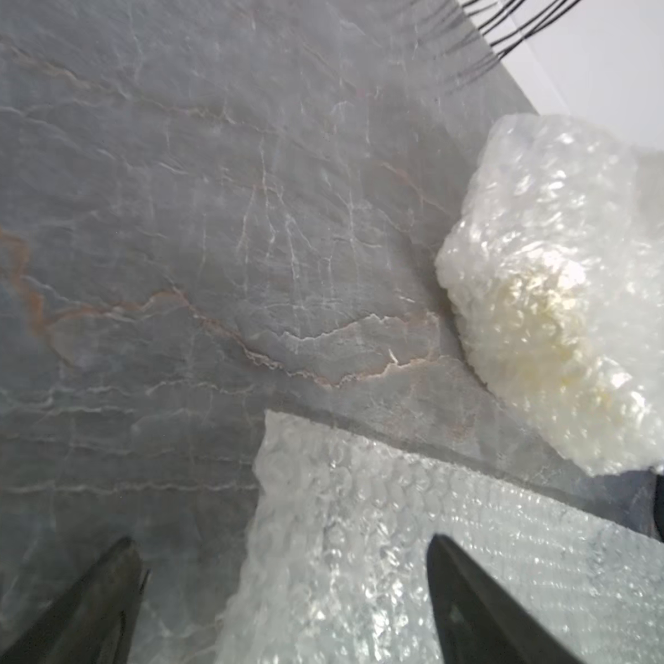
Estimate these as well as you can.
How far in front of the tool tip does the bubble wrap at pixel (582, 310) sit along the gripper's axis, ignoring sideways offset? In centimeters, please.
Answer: ~5.9 cm
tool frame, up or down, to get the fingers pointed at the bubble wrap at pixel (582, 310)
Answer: Up
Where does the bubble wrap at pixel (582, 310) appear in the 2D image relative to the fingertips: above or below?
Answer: Above
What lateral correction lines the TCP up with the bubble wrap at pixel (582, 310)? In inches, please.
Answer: Right by 4.2 in
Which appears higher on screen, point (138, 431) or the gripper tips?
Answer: Point (138, 431)
